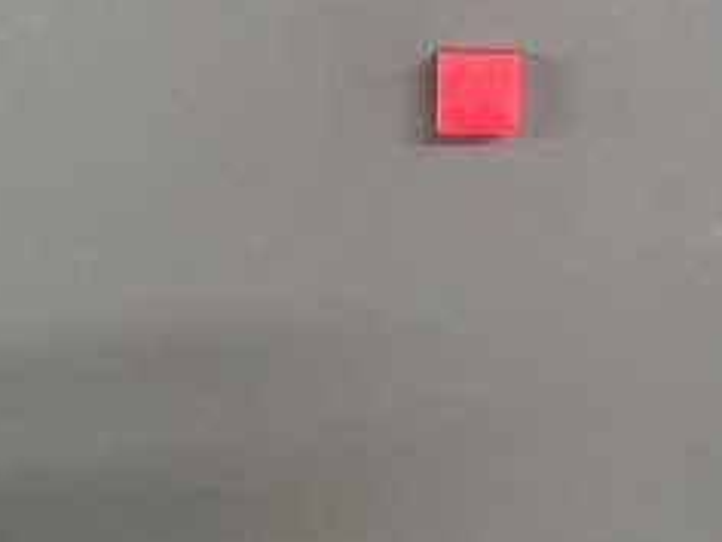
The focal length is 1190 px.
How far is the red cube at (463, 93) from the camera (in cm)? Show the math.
Physical size ≈ 4.3 cm
Edges: (429, 93), (524, 93)
Size in pixels = 524 − 429 = 95 px
Distance = focal length × physical size / size in pixels = 1190 × 4.3 / 95 = 53.9 cm
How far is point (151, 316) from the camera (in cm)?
58.2
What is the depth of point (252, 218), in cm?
57.0
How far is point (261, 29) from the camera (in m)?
0.550
